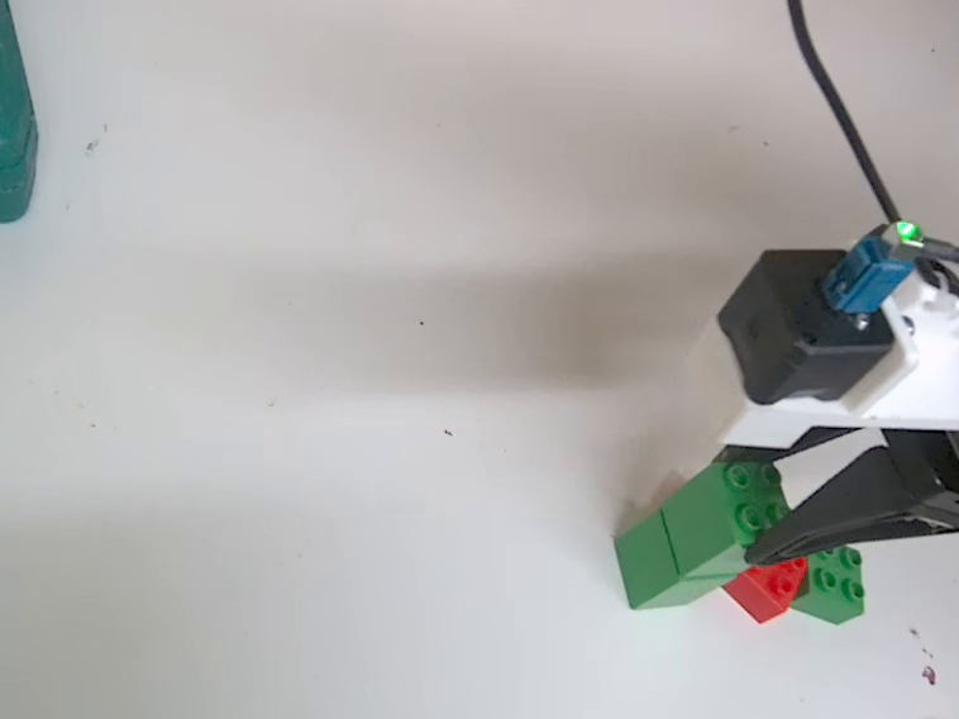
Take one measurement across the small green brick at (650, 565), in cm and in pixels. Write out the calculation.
Real span ≈ 3.9 cm
Edges: (621, 535), (685, 603)
Span in the image = sqrt((685 - 621)^2 + (603 - 535)^2) = 93 px
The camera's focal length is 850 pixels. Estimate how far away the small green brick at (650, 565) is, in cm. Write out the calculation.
Distance = focal length * real span / span in the image = 850 * 3.9 / 93 = 35.6 cm
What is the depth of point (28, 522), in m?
0.309
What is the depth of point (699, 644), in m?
0.384
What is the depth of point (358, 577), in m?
0.342
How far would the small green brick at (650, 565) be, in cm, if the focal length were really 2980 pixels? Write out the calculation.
Distance = focal length * real span / span in the image = 2980 * 3.9 / 93 = 125.0 cm
